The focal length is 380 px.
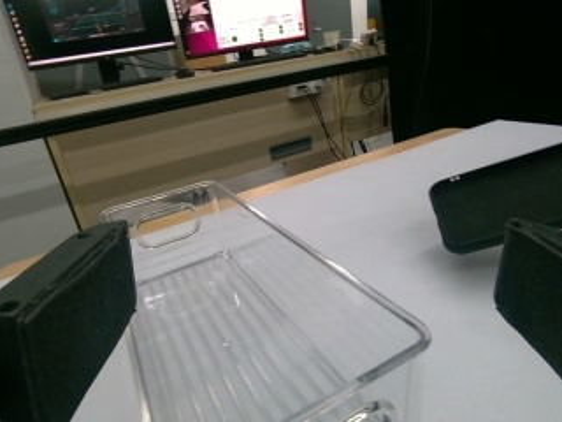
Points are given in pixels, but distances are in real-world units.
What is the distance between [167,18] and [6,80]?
770 mm

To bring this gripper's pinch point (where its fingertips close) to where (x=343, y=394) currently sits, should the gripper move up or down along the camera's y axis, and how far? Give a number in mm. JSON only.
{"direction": "down", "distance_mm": 52}

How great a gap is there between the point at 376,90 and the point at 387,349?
183.2 centimetres

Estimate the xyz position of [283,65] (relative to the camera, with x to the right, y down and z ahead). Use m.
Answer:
(0.010, -0.606, 1.585)

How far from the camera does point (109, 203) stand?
1412 millimetres

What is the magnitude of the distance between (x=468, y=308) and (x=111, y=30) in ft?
5.773

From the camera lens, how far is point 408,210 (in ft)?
1.310

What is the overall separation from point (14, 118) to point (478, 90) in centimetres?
171.1

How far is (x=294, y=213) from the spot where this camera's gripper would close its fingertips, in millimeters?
321

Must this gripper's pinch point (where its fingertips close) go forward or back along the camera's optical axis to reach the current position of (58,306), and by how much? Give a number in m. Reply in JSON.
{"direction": "back", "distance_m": 0.050}

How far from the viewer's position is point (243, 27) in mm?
1767

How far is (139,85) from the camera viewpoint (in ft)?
5.016

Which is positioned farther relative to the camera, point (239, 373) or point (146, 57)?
point (146, 57)

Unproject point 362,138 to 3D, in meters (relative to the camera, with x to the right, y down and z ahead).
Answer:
(0.400, -0.359, 1.879)

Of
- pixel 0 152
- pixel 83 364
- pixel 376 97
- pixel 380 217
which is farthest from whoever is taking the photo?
pixel 376 97

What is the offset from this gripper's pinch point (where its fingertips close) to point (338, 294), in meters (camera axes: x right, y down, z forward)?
(0.020, 0.034, 0.073)

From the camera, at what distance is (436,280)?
285 millimetres

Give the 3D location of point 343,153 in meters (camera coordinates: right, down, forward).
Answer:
(0.301, -0.277, 1.853)

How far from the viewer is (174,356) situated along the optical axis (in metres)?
0.247

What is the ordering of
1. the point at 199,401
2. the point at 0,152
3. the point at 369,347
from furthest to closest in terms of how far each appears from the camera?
the point at 0,152 → the point at 199,401 → the point at 369,347

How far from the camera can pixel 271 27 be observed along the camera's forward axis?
5.925ft

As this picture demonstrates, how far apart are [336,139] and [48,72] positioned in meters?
1.437

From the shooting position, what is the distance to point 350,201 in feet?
1.451

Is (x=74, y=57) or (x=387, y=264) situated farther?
(x=74, y=57)

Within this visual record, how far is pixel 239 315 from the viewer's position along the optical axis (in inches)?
10.83

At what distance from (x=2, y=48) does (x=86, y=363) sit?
54.71 inches

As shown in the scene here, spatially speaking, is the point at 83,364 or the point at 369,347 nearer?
the point at 83,364
